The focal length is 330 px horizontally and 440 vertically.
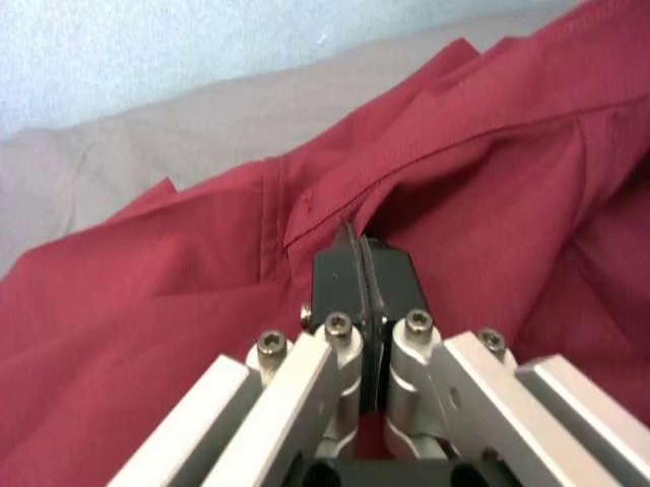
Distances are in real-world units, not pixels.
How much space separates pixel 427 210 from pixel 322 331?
6.6 cm

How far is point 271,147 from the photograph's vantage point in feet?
0.961

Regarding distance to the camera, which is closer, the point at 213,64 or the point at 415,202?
the point at 415,202

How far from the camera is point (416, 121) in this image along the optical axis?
0.436 ft

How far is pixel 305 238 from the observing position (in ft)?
0.485

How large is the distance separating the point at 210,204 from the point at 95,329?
2.50 inches

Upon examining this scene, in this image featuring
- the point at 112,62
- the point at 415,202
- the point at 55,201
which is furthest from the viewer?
the point at 112,62

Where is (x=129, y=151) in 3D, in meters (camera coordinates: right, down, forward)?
(-0.184, -0.066, 0.314)

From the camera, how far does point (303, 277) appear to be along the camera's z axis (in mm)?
151

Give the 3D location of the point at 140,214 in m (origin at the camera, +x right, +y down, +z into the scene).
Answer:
(-0.092, -0.011, 0.166)

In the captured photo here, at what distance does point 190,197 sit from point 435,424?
0.136 meters

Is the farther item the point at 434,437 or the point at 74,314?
the point at 74,314

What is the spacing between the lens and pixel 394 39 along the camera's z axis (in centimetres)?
43.5

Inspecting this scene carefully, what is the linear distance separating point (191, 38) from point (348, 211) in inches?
13.99

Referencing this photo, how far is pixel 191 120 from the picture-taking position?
349mm

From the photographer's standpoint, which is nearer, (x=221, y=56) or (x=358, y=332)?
(x=358, y=332)

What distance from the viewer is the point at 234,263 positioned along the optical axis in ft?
0.523

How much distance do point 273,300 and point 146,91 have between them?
0.361 meters

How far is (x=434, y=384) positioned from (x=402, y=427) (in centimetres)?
1.8

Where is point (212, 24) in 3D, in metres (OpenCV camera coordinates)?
(-0.131, -0.197, 0.393)

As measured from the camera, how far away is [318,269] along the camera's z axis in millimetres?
113

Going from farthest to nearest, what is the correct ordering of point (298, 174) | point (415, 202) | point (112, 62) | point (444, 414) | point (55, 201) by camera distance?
1. point (112, 62)
2. point (55, 201)
3. point (298, 174)
4. point (415, 202)
5. point (444, 414)

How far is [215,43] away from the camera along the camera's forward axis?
1.326 feet
